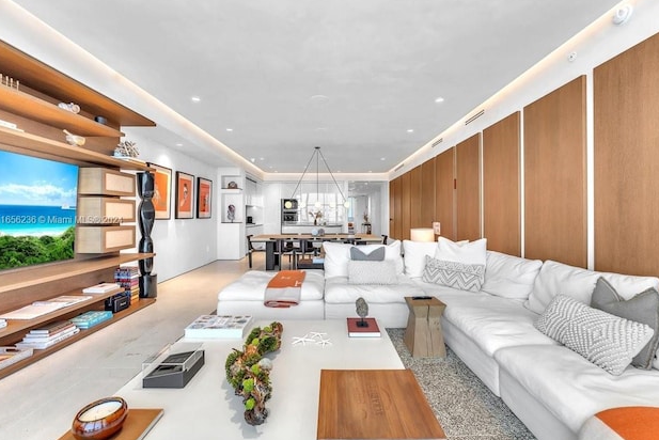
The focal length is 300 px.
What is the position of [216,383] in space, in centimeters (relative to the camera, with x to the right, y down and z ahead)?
(-53, 77, 139)

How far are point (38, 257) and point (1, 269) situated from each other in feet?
1.29

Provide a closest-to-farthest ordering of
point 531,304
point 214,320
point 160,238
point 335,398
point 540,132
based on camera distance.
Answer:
1. point 335,398
2. point 214,320
3. point 531,304
4. point 540,132
5. point 160,238

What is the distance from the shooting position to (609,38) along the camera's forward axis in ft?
7.90

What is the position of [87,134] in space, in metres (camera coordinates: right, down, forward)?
(-2.77, -0.98, 3.40)

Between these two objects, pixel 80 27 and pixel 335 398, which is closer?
pixel 335 398

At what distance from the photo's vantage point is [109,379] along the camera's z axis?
7.37ft

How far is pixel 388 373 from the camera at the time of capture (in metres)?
1.43

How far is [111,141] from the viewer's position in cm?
376

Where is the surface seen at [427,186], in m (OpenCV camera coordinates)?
(2.14, -0.73, 6.50)

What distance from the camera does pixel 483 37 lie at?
2.54 m

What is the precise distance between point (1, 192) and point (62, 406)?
1.81m

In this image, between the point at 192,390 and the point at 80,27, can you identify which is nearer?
the point at 192,390

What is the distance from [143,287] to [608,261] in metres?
5.33

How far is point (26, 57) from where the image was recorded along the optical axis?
7.59ft

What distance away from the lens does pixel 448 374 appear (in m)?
2.31

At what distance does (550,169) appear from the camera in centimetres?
300

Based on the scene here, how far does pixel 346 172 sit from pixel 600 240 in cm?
810

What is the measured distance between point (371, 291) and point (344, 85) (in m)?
2.36

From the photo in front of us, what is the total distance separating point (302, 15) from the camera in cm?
227

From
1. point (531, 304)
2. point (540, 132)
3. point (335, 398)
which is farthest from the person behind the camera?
point (540, 132)

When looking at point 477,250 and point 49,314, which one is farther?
point 477,250

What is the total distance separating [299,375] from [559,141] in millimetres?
3164
